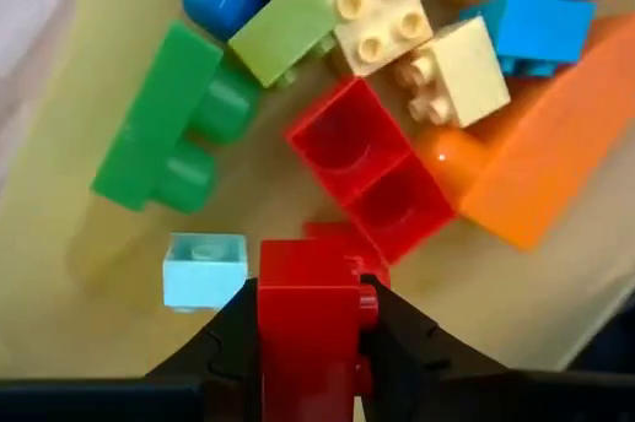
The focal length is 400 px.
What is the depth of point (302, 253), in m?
0.095
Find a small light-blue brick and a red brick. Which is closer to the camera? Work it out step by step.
Small light-blue brick: at (204, 266), depth ≈ 15.5 cm
Red brick: at (307, 330), depth ≈ 7.9 cm
Comparison: 7.9 < 15.5
Closer to the camera: red brick
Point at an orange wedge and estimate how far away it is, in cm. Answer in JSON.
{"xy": [558, 160], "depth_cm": 15.1}
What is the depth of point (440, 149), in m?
0.153
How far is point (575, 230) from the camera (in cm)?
20.3
